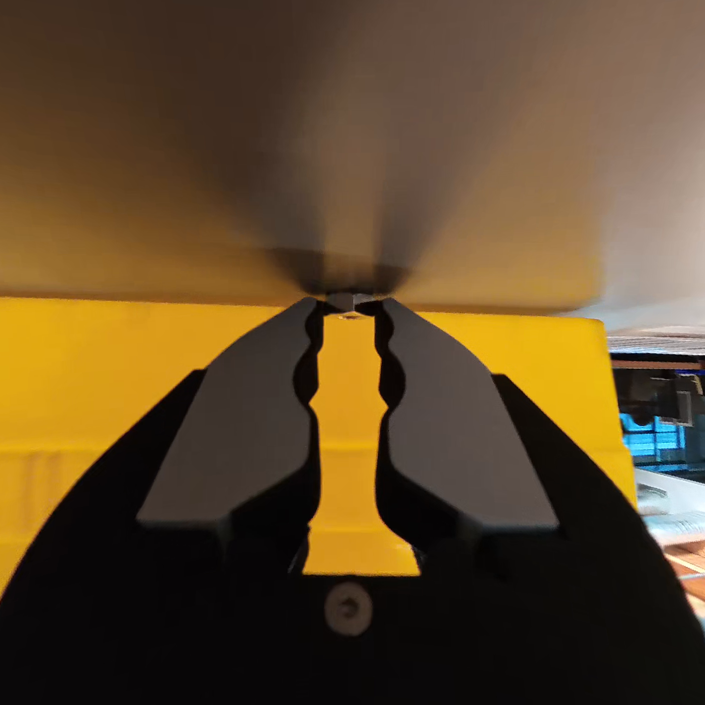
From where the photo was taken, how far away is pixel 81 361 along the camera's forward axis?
0.136 metres

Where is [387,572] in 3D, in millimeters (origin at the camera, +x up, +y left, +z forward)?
(-71, -11, 139)

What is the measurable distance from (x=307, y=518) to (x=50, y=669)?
3.9 centimetres

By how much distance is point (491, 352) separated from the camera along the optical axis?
0.159 m

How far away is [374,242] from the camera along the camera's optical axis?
0.276 ft

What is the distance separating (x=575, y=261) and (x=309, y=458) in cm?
7.6

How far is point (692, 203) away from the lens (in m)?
0.063

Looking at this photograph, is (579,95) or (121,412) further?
(121,412)

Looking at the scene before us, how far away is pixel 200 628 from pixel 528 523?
0.049 meters

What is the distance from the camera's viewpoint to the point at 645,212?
0.218 feet

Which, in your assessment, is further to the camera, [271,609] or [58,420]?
[58,420]

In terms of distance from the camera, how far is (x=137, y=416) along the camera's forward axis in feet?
0.445

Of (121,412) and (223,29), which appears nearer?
(223,29)

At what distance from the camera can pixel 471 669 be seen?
0.048m

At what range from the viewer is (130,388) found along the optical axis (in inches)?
5.39

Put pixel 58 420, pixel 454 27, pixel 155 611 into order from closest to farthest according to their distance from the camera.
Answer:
pixel 454 27
pixel 155 611
pixel 58 420

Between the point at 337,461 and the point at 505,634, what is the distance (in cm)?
9.5

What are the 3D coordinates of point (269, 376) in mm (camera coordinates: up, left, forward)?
(-5, 19, 94)

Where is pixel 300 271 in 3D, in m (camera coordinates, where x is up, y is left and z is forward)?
(0.023, 0.014, 0.110)

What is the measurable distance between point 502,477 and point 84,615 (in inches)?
2.56

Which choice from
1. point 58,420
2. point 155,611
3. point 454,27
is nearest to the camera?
point 454,27

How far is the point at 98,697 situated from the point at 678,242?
0.385 feet

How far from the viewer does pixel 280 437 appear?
0.261ft
